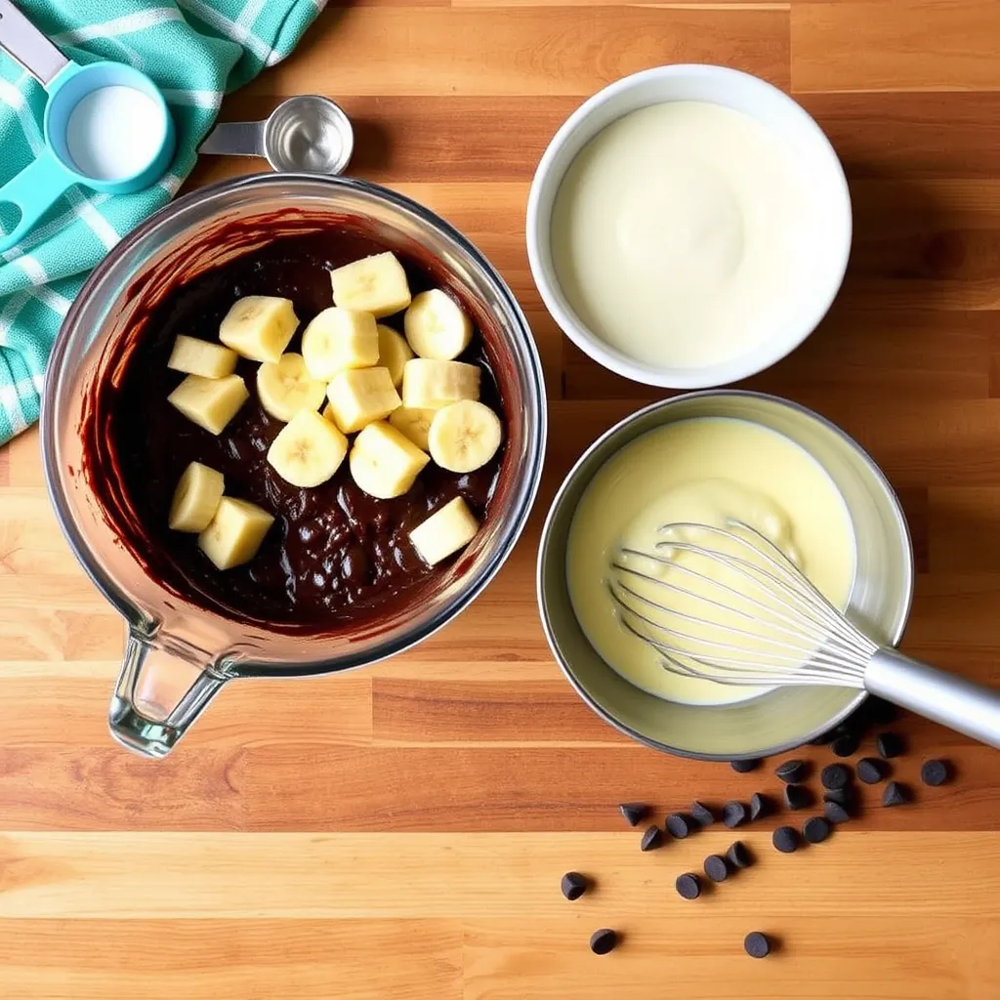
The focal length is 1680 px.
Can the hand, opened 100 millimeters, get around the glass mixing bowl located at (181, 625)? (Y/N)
N

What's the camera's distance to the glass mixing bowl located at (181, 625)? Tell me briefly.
Maybe 673 millimeters.

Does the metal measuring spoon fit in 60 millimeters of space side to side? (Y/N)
Y

